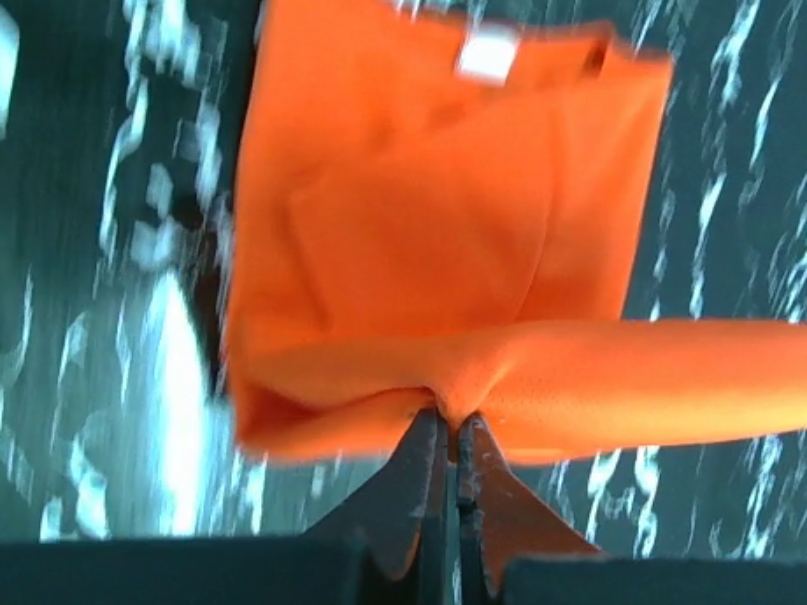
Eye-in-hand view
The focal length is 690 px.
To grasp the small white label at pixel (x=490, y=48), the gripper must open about 2.4 cm.
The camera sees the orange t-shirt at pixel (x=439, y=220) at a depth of 31.6 cm.
